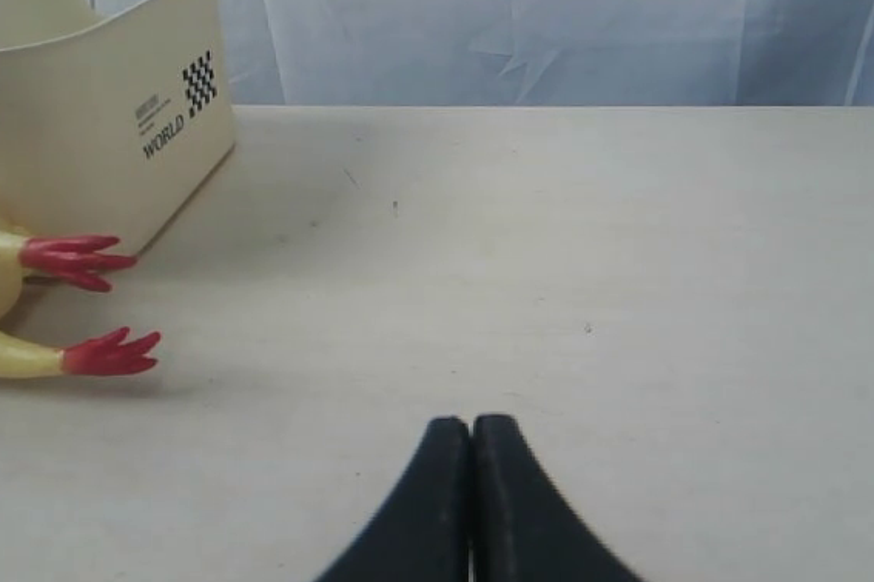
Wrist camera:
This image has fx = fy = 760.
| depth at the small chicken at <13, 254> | 35cm |
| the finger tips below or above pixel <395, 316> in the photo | Below |
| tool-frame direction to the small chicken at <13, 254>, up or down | Down |
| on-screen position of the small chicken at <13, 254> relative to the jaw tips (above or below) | Above |
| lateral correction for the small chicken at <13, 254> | Left |
